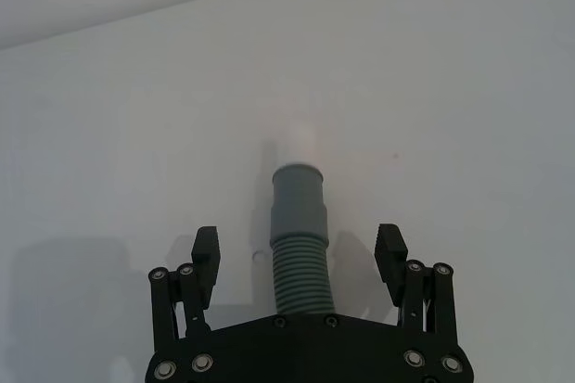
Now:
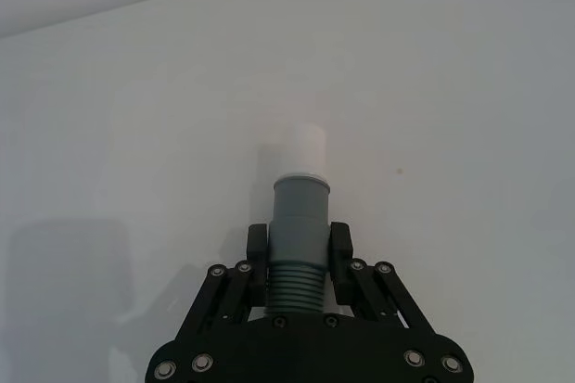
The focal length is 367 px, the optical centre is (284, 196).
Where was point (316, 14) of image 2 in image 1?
[320, 22]
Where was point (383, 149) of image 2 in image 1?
[380, 138]
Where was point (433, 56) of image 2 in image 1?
[425, 57]
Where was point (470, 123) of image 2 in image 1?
[458, 116]
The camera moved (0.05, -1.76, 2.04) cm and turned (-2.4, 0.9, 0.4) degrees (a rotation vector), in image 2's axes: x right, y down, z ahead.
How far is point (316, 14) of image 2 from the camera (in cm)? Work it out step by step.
In image 1: (320, 22)
Lens distortion: small
Corrected for the turn = (320, 22) rotated by (2.4, -0.9, -0.4) degrees = (314, 3)
Disparity in y = 3 - 14 = -11 px
Pixels from centre = 3 - 196 = -193 px
Depth = (focal length * move down - pixels from centre * move ahead) / disparity = (367 * (-1.76) - (-193) * 2.04) / (-11) = (-645.92 - (-393.72)) / (-11) = -252.2 / (-11) = 22.9 cm
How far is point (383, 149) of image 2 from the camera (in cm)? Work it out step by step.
In image 1: (380, 138)
Lens distortion: small
Corrected for the turn = (380, 138) rotated by (2.4, -0.9, -0.4) degrees = (374, 122)
Disparity in y = 122 - 149 = -27 px
Pixels from centre = 122 - 196 = -74 px
Depth = (focal length * move down - pixels from centre * move ahead) / disparity = (367 * (-1.76) - (-74) * 2.04) / (-27) = (-645.92 - (-150.96)) / (-27) = -494.96 / (-27) = 18.3 cm
